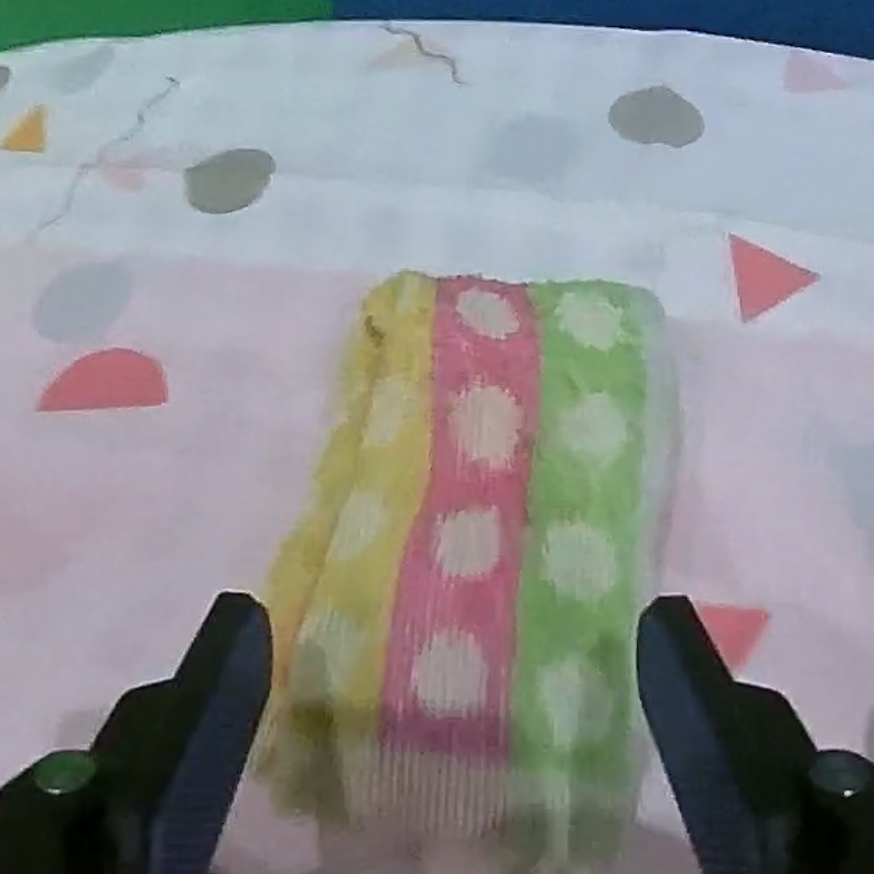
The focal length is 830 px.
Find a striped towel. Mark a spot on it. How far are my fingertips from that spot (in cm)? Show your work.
Where the fingertips would meet: at (458, 613), depth ≈ 12.9 cm
Striped towel: at (461, 579), depth ≈ 14.5 cm
Forward = object depth - fingertip depth = 14.5 - 12.9 = 1.6 cm
Right of the fingertips ≈ 0.1 cm
Down from the fingertips ≈ -0.2 cm
Distance = sqrt(forward^2 + right^2 + down^2) = sqrt(1.6^2 + 0.1^2 + (-0.2)^2) = 1.6 cm
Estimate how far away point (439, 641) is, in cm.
13.8
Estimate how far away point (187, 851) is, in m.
0.077
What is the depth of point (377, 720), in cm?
12.8
